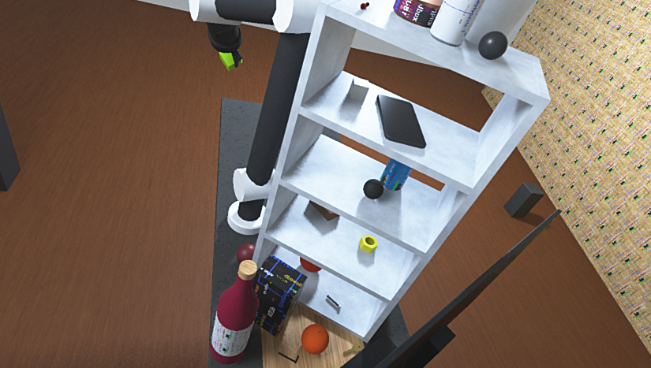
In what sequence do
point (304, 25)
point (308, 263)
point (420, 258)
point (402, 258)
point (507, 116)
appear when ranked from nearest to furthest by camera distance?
point (507, 116)
point (304, 25)
point (420, 258)
point (402, 258)
point (308, 263)

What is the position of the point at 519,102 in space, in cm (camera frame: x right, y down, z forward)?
(30.2, -12.8, 57.9)

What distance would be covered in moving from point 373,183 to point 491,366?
1803 mm

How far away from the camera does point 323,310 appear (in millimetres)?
943

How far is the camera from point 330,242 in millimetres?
888

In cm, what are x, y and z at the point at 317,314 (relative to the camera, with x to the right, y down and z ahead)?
(-2.0, 33.2, 94.2)

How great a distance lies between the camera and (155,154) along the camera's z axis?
8.196 feet

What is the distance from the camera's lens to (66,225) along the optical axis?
6.299ft

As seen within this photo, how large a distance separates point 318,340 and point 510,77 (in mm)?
651

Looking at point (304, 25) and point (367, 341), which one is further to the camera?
point (367, 341)

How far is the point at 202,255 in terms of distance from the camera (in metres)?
2.019

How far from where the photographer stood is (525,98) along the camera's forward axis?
0.501m

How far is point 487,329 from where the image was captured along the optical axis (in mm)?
2198

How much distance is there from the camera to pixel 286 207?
932 mm

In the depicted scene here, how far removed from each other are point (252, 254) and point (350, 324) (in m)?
0.306

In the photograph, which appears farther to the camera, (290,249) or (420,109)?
(290,249)

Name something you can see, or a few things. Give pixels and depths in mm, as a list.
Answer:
- bottle (235, 317): 675 mm
- cube (358, 89): 706 mm
- nut (370, 241): 916 mm
- box (276, 293): 778 mm

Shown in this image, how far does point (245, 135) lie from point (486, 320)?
1.831 m
